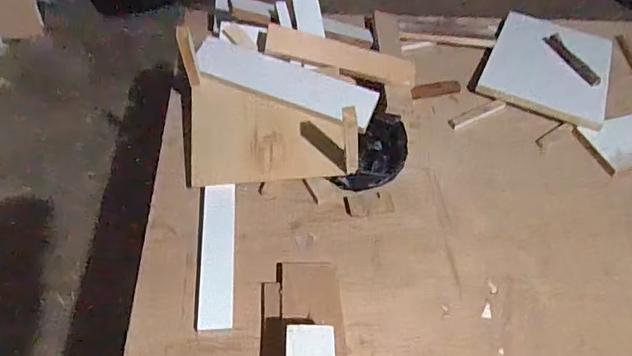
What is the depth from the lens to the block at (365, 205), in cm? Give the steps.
Opposite edges: (344, 208), (392, 199)
Physical span across the line of sight: about 8.0 cm
Span in pixels = sqrt((392 - 344)^2 + (208 - 199)^2) = 49 px
Focal length: about 490 px
Depth = focal length * physical span / span in pixels = 490 * 8.0 / 49 = 80.0 cm
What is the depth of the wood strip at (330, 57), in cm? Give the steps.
Opposite edges: (265, 37), (415, 76)
Physical span across the line of sight: about 28.7 cm
Span in pixels = sqrt((415 - 265)^2 + (76 - 37)^2) = 155 px
Depth = focal length * physical span / span in pixels = 490 * 28.7 / 155 = 90.7 cm
